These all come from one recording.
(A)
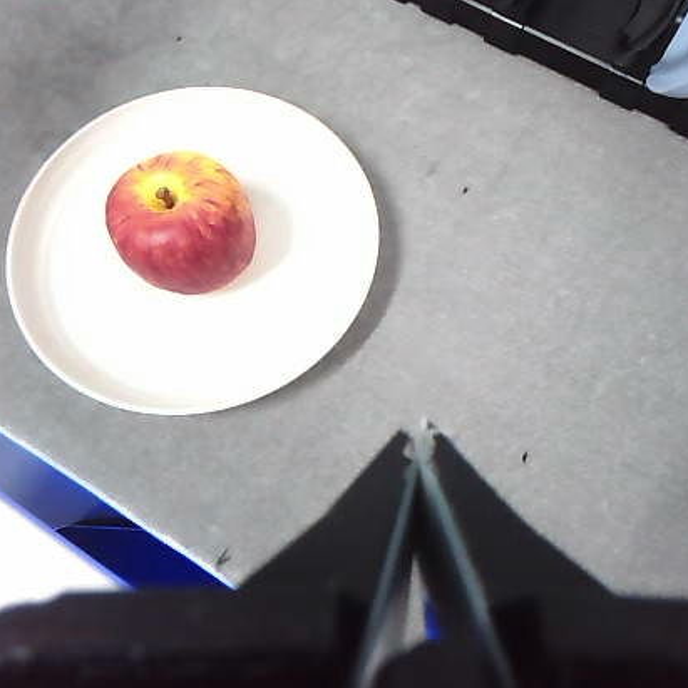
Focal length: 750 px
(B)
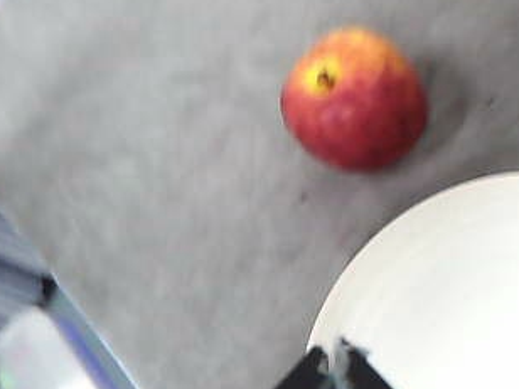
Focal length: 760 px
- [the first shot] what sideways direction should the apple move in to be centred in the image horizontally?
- right
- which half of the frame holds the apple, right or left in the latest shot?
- right
